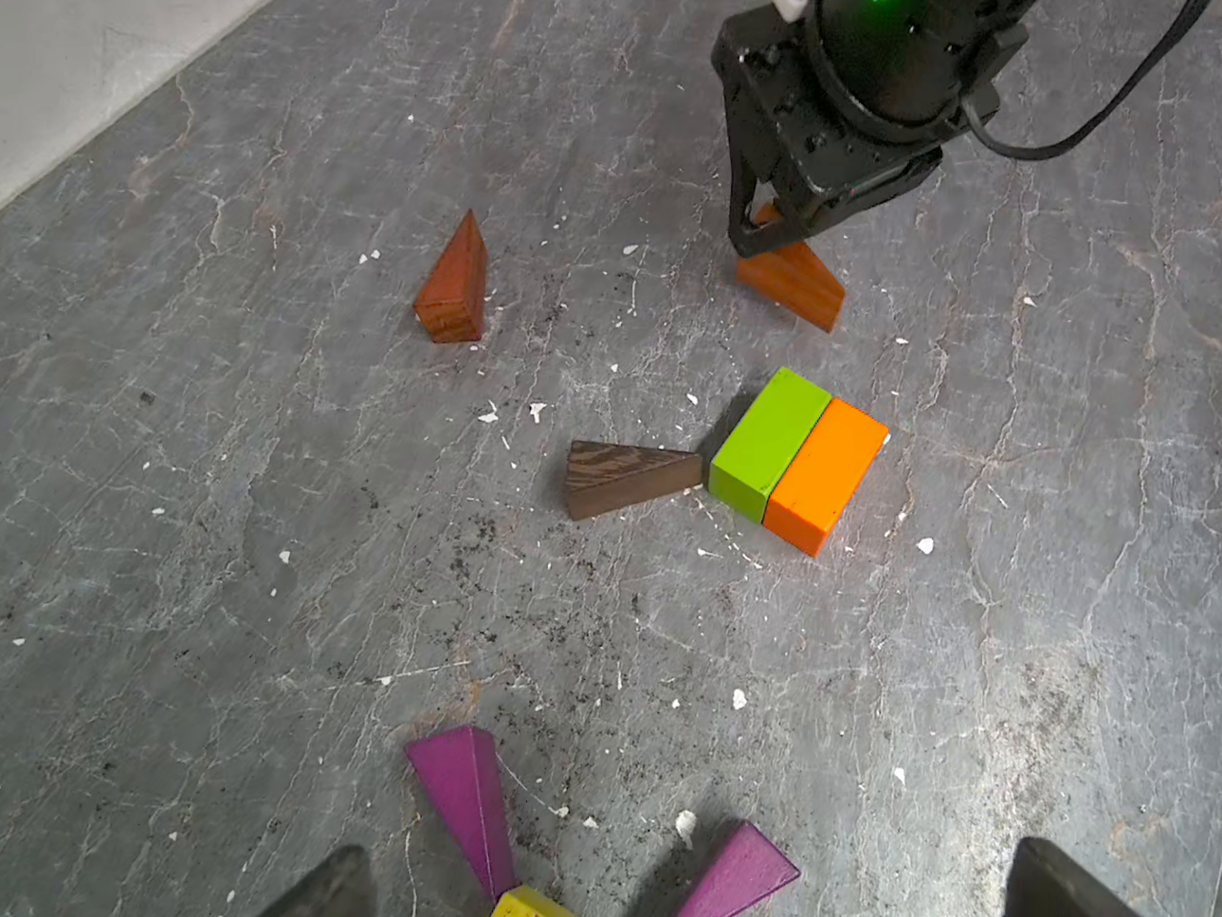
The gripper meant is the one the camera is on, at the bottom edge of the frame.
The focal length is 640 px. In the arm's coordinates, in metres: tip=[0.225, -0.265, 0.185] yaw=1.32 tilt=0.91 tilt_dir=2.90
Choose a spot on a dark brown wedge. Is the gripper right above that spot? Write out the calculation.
Dark brown wedge: at (628, 478)
Where the gripper would land: (693, 863)
Error right in the image ≈ -0.028 m
Error up in the image ≈ 0.143 m
Image right, in the arm's axes = (cos(yaw), sin(yaw)) = (cos(1.32), sin(1.32)) = (0.248, 0.969)
Image up, in the arm's axes = (-sin(yaw), cos(yaw)) = (-0.969, 0.248)
Move = error right × image right + error up × image up = -0.028 × (0.248, 0.969) + 0.143 × (-0.969, 0.248) = (-0.146, 0.008) m
Goal = tip + move = (0.225, -0.265) + (-0.146, 0.008) = (0.079, -0.257) m
Length of the move = √((-0.146)² + 0.008²) = 0.146 m
Lined up (within 0.02 m)? 0.146 ≥ 0.02, so no
